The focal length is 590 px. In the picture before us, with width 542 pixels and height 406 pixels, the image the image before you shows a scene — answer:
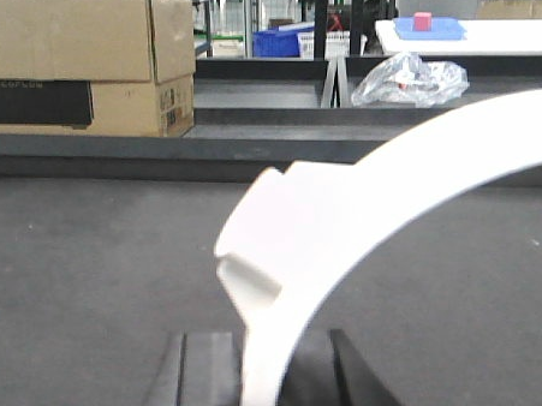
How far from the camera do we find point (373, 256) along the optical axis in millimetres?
769

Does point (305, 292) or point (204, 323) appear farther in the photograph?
point (204, 323)

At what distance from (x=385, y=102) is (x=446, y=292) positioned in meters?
0.97

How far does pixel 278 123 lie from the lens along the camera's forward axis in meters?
1.31

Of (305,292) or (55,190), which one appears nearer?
(305,292)

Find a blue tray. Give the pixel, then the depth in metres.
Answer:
(430,27), 2.186 metres

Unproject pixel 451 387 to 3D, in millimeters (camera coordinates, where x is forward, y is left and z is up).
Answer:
(565, -170, -174)

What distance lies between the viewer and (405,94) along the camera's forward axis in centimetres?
159.7

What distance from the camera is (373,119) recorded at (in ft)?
4.09

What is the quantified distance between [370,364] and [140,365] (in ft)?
0.76

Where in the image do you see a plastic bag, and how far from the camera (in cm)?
[411,79], 160.2 cm

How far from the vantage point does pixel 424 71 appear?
1.62m

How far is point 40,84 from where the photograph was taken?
966 millimetres

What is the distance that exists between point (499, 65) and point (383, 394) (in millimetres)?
1895

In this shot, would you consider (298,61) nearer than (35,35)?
No

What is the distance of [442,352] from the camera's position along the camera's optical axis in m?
0.61

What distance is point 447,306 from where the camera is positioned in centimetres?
67.6

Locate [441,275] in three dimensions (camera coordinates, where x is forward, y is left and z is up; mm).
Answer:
(732, -208, -89)

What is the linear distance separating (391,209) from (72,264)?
73.4 centimetres
